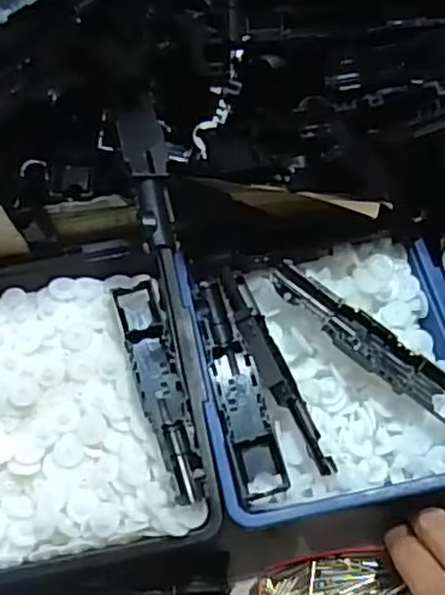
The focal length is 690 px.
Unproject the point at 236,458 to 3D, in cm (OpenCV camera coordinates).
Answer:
(0.7, 7.8, 33.4)

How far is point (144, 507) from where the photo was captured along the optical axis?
331 millimetres

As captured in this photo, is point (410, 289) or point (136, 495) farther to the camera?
point (410, 289)

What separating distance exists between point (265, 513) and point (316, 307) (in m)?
0.11

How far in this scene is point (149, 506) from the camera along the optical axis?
33.1 cm

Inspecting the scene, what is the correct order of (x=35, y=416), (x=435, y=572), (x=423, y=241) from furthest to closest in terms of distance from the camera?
(x=423, y=241) → (x=35, y=416) → (x=435, y=572)

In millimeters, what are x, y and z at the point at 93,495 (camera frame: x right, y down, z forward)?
(-63, 97, 339)

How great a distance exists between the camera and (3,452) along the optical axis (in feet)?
1.14

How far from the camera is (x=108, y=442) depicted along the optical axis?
34.5 cm

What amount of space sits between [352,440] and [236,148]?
0.17m

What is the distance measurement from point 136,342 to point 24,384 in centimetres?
6.0

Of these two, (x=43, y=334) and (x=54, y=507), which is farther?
(x=43, y=334)

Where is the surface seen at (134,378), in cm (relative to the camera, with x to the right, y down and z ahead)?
(-4.5, 4.2, 35.5)

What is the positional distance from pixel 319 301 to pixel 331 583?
0.15m

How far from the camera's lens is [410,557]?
0.33 metres

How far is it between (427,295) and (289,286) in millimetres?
80

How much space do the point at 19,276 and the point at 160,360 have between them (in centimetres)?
9.5

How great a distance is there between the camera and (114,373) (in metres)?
0.36

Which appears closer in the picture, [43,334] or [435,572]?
[435,572]

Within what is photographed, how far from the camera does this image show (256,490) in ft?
1.09

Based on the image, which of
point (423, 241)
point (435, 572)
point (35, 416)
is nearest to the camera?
point (435, 572)

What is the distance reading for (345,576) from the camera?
356 millimetres

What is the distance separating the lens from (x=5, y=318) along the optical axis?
0.37 m
